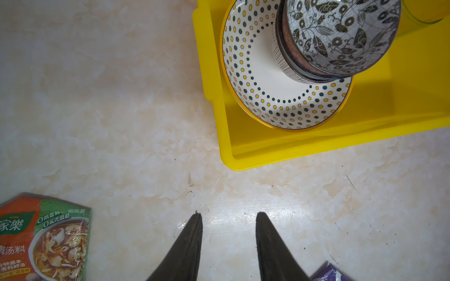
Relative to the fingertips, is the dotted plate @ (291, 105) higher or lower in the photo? higher
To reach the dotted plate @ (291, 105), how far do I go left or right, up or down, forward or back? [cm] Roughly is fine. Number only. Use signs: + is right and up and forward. [10, 2, 17]
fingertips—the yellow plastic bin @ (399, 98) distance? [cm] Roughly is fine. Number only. 40
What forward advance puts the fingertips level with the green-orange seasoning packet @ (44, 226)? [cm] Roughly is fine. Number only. 9
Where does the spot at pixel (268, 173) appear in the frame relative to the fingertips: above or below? above
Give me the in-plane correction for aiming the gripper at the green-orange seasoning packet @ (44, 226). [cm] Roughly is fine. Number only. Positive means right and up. [-26, -12]
